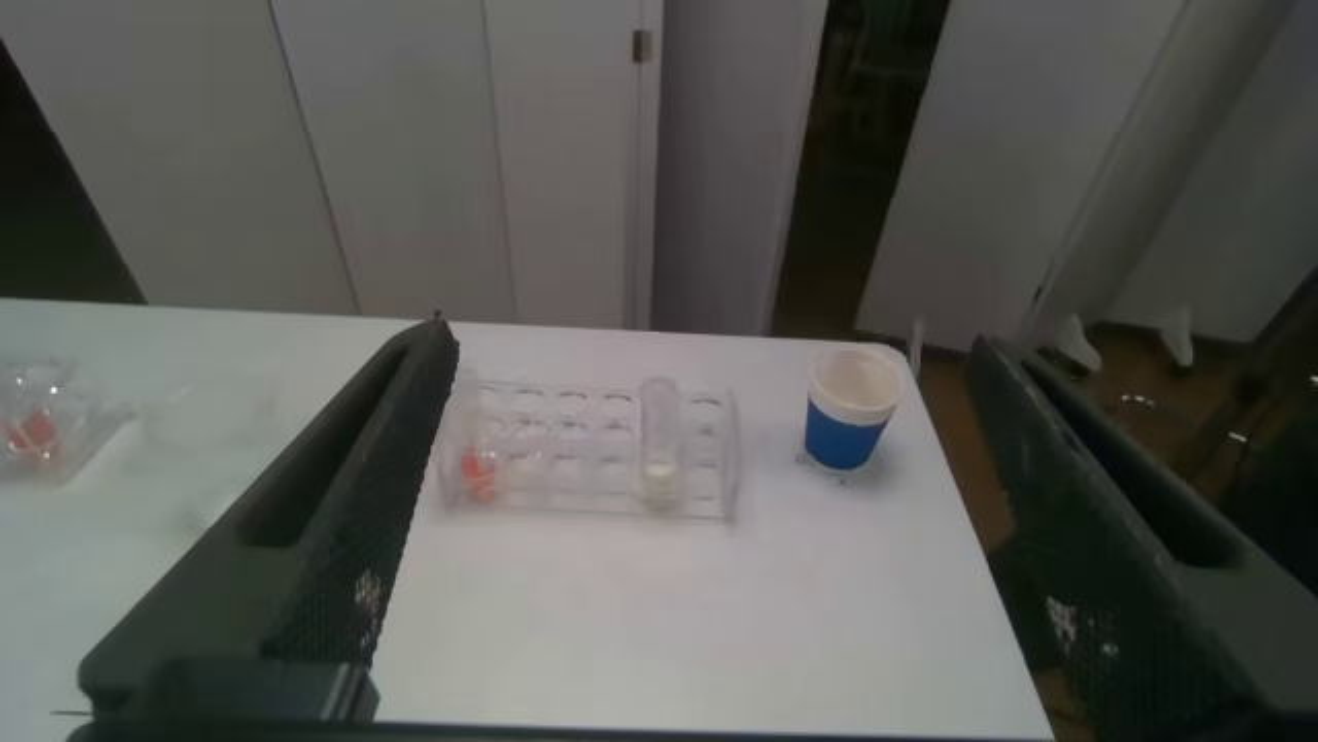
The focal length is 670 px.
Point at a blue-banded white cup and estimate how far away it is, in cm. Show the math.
Pixel: (857, 384)
Edge pixels: (849, 468), (859, 349)
Apparent size = sqrt((859 - 849)^2 + (468 - 349)^2) = 119 px
Real size ≈ 10.2 cm
Depth = focal length * real size / apparent size = 670 * 10.2 / 119 = 57.4 cm
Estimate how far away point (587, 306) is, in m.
1.362
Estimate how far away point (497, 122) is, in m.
1.286
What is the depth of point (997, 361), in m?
0.112
